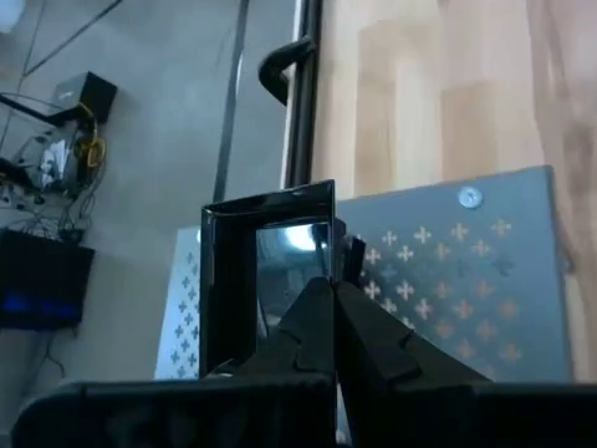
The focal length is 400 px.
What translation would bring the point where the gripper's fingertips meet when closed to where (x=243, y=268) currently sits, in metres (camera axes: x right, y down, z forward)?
(-0.030, -0.005, 0.033)

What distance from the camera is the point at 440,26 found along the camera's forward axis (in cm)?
38.7

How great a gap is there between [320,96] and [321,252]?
0.367m

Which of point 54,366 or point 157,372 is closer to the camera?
point 157,372

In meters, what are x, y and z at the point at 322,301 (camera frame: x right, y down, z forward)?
(0.005, 0.017, 0.090)

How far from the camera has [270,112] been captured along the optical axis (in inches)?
72.02

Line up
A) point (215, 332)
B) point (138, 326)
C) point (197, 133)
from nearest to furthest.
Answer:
1. point (215, 332)
2. point (138, 326)
3. point (197, 133)

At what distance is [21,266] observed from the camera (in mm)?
2072

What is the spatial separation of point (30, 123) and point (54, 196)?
0.930 m

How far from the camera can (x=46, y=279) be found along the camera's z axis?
84.94 inches

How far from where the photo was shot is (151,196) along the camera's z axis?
2.238 m

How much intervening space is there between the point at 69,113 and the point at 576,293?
3259mm

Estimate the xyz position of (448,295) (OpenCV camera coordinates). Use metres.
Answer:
(0.062, 0.029, 0.165)

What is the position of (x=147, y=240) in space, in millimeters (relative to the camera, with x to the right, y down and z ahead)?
(-802, 89, 2138)

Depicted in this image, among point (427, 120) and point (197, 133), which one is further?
point (197, 133)

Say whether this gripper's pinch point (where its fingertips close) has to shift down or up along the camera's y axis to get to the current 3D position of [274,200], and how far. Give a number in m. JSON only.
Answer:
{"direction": "up", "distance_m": 0.027}

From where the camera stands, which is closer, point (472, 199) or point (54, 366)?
point (472, 199)

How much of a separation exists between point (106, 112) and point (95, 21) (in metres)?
1.305

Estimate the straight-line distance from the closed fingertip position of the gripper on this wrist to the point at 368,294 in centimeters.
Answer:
8.2

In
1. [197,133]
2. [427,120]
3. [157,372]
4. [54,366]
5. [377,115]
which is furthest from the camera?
[54,366]

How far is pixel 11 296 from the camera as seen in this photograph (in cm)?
200.6

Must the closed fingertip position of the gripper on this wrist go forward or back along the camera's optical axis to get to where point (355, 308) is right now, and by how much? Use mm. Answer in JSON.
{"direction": "back", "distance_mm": 23}

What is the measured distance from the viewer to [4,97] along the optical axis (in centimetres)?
266.3

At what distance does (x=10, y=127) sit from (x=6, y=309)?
2.369 meters

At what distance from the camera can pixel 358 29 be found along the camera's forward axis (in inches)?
17.74

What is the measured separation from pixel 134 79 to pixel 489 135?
292.0 cm

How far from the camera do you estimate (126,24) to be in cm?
313.5
